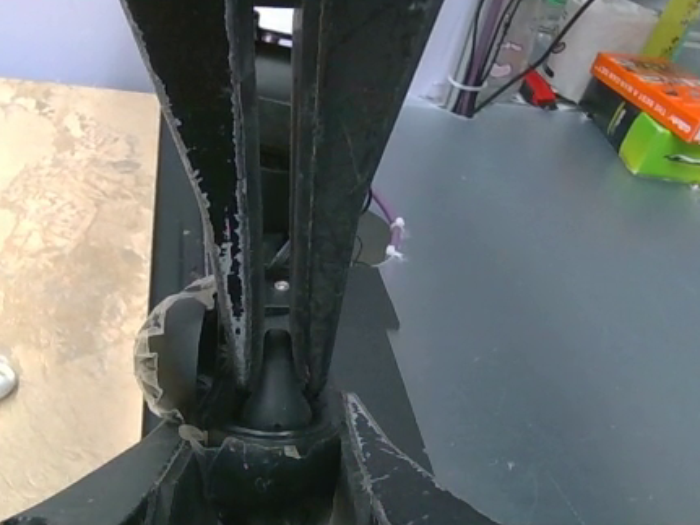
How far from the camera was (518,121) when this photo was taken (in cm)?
75.9

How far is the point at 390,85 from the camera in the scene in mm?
85

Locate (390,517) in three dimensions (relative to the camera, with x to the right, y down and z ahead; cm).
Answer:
(0.5, 3.2, 7.7)

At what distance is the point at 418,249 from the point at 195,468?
41.3 centimetres

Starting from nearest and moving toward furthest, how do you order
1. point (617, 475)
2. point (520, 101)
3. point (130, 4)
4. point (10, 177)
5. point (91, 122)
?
point (130, 4) → point (617, 475) → point (10, 177) → point (91, 122) → point (520, 101)

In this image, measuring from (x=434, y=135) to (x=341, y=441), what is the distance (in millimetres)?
597

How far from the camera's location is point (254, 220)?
3.74 inches

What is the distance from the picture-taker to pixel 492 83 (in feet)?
2.46

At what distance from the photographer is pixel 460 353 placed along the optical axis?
0.41 metres

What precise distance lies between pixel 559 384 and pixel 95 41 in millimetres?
551

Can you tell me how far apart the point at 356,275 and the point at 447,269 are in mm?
77

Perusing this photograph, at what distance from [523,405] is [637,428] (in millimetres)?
73

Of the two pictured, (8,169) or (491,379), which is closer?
(491,379)

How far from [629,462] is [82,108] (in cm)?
53.7

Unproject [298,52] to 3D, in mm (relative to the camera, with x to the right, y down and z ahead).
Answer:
(-7, -27, 84)

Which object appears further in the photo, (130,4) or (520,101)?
(520,101)

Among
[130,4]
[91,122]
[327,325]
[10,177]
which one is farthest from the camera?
[91,122]

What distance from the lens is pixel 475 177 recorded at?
2.031 ft

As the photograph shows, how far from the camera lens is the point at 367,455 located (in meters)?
0.10

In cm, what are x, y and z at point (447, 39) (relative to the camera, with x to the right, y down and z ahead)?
(10.6, -24.3, 71.8)

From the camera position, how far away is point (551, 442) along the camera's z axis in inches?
14.50

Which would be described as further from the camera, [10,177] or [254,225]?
[10,177]

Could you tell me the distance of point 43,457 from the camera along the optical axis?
0.29 m
